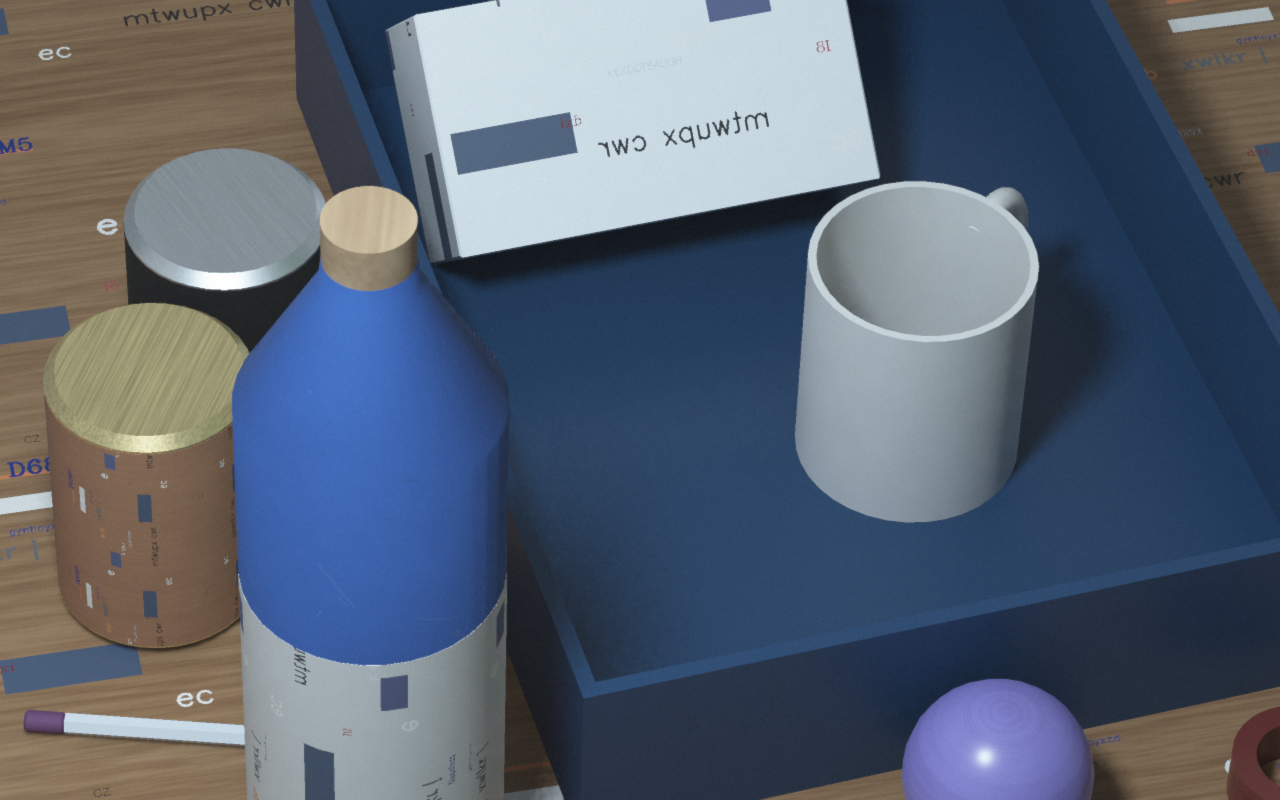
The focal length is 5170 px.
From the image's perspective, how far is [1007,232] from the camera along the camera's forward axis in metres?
1.905

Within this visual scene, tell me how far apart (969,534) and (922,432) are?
5.3 centimetres

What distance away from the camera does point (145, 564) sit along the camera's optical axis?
1836mm

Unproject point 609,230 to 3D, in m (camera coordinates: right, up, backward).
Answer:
(-0.012, 0.066, -2.001)

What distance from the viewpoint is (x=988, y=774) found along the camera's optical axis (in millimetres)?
1766

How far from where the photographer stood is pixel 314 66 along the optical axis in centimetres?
202.8

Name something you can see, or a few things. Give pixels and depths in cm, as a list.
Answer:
- can (145, 473): 180.2 cm
- box (622, 113): 196.6 cm

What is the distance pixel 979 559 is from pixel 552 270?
0.715 feet

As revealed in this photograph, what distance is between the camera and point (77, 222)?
202.7 cm

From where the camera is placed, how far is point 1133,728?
185.9 cm

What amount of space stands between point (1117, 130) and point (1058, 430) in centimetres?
13.5

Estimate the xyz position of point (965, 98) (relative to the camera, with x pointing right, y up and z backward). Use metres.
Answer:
(0.131, 0.122, -2.088)

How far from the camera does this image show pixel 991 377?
6.170ft

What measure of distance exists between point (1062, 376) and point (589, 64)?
0.217m

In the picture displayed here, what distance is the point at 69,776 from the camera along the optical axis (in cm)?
182.9

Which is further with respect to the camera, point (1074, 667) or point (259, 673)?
point (1074, 667)

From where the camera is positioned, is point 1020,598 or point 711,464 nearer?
point 1020,598

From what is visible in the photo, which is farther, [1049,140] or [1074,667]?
[1049,140]
